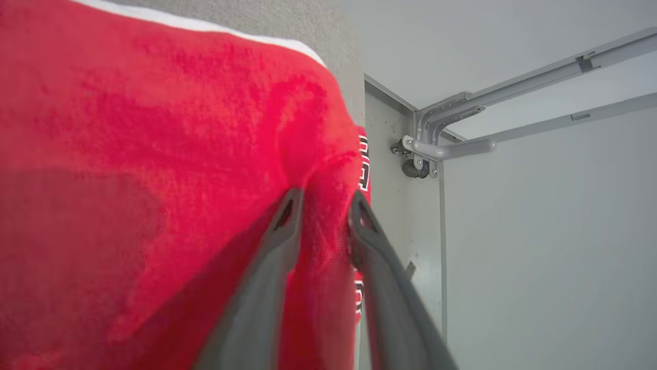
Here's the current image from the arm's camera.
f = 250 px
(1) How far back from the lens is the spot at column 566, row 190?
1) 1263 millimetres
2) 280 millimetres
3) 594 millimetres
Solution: 3
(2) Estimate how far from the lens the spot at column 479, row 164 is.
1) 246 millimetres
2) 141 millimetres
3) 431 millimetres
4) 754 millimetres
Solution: 4
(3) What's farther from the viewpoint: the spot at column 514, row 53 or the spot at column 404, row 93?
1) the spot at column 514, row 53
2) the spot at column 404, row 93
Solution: 2
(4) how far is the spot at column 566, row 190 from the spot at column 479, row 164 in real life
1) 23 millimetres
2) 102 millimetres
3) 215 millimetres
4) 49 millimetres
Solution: 3
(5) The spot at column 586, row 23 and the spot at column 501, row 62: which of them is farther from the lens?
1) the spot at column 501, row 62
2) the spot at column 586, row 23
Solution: 1
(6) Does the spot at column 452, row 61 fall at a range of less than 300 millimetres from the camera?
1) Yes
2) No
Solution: 2
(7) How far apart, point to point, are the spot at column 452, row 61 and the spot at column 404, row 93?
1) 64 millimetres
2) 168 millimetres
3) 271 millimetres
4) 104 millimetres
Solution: 2
